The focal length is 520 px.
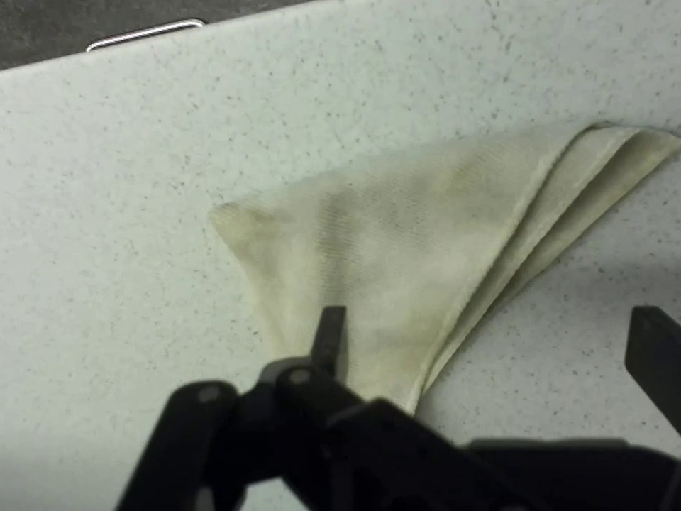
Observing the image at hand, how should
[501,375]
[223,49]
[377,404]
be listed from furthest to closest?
1. [501,375]
2. [223,49]
3. [377,404]

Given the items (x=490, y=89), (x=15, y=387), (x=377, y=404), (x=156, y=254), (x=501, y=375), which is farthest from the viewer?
(x=15, y=387)

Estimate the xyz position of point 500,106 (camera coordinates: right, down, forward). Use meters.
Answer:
(0.068, -0.064, 0.216)

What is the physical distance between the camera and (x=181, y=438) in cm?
9.8

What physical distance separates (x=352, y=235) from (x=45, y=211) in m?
0.18

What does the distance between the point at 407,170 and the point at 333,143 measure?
0.04 meters

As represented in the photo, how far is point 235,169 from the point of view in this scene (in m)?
0.27

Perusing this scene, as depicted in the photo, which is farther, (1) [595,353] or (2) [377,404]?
(1) [595,353]

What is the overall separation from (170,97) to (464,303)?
17.5cm

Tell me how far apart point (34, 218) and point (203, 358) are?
0.13 meters

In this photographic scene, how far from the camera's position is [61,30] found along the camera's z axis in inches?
51.60

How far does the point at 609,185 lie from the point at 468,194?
0.06 m

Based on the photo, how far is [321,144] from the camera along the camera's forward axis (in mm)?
248

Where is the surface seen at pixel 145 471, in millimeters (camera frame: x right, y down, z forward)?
(-33, 36, 90)

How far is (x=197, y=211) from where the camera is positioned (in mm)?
285

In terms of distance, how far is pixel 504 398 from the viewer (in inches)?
10.85

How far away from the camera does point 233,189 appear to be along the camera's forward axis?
0.27 m

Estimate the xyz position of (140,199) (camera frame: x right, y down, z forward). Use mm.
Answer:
(-108, -31, 292)

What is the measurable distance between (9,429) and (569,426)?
0.40 m

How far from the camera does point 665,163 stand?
205 mm

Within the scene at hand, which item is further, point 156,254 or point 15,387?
point 15,387

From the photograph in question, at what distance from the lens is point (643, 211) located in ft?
0.71

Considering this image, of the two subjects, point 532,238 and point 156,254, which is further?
point 156,254
